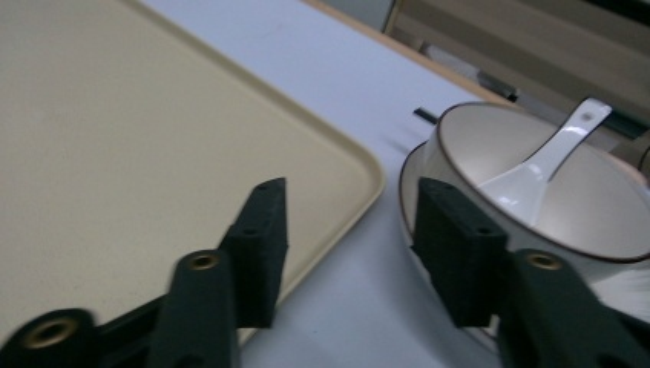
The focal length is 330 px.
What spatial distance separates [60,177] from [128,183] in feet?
0.106

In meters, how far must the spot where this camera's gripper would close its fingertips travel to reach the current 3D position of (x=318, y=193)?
0.100

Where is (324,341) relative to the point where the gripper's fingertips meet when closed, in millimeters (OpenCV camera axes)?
(-9, 66, 40)

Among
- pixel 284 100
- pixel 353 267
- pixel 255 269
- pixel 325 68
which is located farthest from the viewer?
pixel 325 68

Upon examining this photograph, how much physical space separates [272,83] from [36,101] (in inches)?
6.48

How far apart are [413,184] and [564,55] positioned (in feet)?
3.962

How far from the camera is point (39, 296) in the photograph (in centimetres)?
13.4

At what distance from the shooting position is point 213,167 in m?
0.205

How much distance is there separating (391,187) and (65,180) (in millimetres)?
194

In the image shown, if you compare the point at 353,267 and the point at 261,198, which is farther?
the point at 353,267

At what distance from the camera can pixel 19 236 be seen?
5.83 inches

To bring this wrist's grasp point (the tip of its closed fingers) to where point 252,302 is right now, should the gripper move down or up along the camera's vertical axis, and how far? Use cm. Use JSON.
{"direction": "down", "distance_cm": 2.1}

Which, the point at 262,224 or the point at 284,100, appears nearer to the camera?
the point at 262,224

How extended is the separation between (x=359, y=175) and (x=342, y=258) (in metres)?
0.068

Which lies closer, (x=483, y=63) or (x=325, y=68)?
(x=325, y=68)

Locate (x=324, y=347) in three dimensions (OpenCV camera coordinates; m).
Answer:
(0.000, 0.074, 0.150)

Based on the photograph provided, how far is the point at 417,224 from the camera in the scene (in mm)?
100

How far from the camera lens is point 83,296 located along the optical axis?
13.8 centimetres

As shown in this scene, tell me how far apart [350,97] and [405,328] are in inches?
8.34

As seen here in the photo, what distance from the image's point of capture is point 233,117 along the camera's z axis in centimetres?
24.4

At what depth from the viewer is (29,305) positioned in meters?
0.131

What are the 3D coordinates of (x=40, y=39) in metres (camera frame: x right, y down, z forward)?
(-0.218, -0.111, 0.255)

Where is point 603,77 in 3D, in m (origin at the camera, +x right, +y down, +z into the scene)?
(0.876, -0.334, 1.039)

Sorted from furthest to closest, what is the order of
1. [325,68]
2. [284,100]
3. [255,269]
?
[325,68], [284,100], [255,269]

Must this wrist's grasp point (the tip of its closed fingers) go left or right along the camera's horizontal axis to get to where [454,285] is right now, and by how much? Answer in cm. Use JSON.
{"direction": "right", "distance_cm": 2.2}

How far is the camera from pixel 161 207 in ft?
0.579

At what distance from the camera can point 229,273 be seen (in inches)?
2.55
